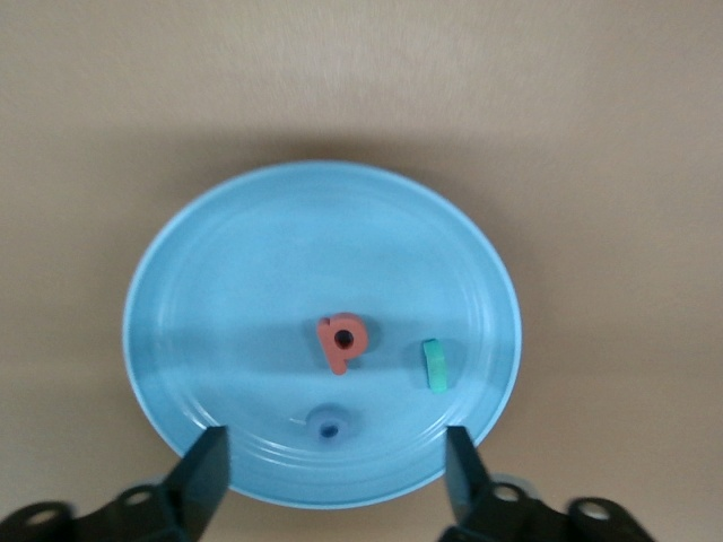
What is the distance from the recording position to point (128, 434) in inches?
10.33

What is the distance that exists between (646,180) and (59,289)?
0.313m

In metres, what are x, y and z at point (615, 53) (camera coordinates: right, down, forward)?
(0.117, -0.104, 0.203)

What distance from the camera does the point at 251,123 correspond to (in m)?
0.206

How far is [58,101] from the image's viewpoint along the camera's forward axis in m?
0.199

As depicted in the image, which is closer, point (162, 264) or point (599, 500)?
point (599, 500)

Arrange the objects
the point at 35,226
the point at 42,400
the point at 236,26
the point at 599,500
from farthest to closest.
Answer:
the point at 42,400, the point at 35,226, the point at 236,26, the point at 599,500

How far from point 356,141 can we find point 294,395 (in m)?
0.145

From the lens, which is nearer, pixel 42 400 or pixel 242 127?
pixel 242 127

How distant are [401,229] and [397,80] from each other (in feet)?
0.229

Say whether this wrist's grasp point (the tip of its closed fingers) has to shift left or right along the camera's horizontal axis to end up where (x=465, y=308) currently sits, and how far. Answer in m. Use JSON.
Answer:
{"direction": "right", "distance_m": 0.064}

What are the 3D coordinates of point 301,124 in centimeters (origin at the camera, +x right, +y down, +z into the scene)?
(-3.0, -7.2, 20.8)

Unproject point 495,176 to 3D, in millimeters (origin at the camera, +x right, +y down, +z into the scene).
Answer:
(66, -50, 220)

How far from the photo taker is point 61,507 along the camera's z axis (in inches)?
4.11

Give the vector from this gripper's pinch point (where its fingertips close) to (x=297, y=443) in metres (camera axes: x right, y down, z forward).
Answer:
(-0.030, 0.038, 0.096)

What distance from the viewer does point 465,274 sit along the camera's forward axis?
22.6cm

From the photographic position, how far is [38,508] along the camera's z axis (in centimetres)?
10.0

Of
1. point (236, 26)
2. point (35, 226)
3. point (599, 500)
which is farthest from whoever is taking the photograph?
point (35, 226)

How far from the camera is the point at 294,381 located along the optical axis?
0.817ft

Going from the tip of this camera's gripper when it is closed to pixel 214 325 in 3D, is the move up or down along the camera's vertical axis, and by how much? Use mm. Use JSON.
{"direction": "up", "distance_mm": 36}

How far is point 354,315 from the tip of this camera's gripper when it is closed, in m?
0.084

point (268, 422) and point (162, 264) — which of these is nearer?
point (162, 264)

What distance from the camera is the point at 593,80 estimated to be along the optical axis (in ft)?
0.678

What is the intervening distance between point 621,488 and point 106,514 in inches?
12.47

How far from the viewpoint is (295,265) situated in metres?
0.227

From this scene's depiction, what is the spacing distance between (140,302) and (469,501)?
173mm

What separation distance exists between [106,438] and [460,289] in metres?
0.228
